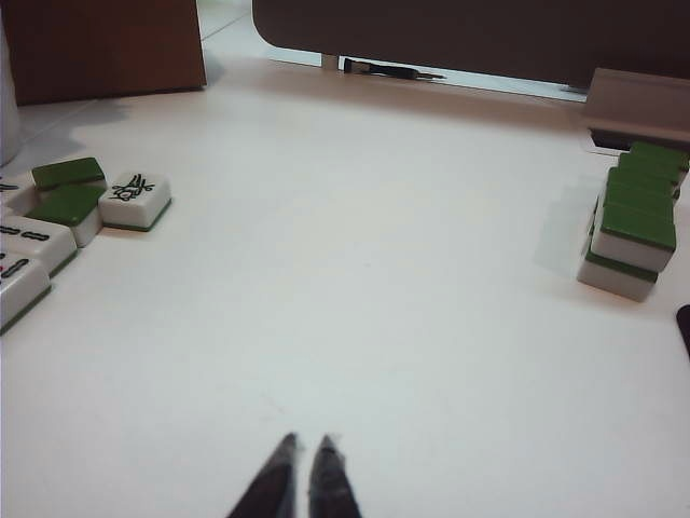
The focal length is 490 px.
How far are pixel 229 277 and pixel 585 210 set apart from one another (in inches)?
11.70

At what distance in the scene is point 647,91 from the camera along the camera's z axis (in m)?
0.560

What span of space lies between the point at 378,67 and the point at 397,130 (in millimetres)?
182

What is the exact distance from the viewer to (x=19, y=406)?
231mm

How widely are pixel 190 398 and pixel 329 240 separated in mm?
154

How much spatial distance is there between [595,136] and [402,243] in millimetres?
318

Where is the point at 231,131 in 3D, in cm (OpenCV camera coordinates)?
(-12.3, -12.9, 49.0)

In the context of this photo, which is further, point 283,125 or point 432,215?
point 283,125

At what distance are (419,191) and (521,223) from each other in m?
0.087

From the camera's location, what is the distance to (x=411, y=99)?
595mm

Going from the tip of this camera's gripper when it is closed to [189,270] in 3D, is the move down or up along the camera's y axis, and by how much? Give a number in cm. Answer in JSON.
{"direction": "up", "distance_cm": 3.1}

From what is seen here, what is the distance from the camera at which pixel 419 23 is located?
23.41 inches

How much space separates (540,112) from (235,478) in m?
0.537

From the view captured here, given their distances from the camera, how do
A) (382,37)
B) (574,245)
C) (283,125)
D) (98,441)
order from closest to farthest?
1. (98,441)
2. (574,245)
3. (283,125)
4. (382,37)

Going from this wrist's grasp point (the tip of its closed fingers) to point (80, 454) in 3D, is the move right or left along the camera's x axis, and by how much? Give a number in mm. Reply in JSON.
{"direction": "left", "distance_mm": 110}

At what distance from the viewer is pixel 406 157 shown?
0.472m

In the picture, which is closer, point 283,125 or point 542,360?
point 542,360

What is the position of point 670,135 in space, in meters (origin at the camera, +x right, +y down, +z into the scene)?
(0.364, -0.144, 0.567)

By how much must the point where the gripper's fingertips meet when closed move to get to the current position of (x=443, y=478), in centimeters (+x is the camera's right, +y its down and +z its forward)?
(4.9, 5.8, 12.2)

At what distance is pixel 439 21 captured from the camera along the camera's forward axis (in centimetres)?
58.8

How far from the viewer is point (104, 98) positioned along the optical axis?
20.93 inches

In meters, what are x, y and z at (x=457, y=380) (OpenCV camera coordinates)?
(0.055, 0.064, 0.260)

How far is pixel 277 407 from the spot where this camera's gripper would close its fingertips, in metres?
0.151

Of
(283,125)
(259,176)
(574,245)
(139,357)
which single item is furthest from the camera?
(283,125)

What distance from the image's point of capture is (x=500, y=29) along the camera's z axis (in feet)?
1.903

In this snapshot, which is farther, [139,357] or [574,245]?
[574,245]

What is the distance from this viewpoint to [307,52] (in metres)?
0.718
